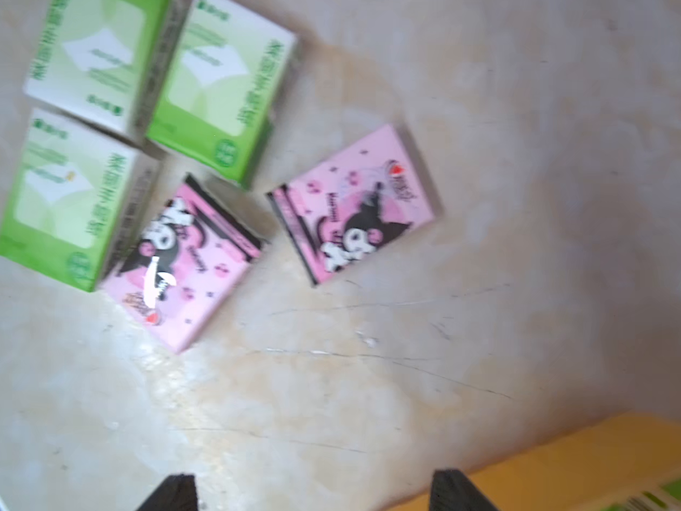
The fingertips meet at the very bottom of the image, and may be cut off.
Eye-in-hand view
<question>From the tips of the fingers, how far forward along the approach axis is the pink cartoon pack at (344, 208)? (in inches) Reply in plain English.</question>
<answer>The gripper's remaining advance to be level with the pink cartoon pack at (344, 208) is 5.0 inches.</answer>
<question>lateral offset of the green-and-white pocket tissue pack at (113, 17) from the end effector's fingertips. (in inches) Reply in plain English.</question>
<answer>The sideways correction needed to align the end effector with the green-and-white pocket tissue pack at (113, 17) is 3.7 inches to the left.</answer>
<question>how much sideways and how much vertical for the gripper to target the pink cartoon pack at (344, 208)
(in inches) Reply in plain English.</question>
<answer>Aiming the tool tip at the pink cartoon pack at (344, 208) without moving forward requires 0.7 inches to the right and 1.6 inches up.</answer>
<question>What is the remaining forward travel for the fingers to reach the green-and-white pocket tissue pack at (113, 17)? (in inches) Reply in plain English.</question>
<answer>The axial distance from the jaws to the green-and-white pocket tissue pack at (113, 17) is 5.8 inches.</answer>
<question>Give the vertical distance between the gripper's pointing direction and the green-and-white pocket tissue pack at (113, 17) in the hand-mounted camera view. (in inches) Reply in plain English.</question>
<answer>In the wrist camera image, the vertical offset of the green-and-white pocket tissue pack at (113, 17) from the gripper's pointing line is 4.8 inches up.</answer>
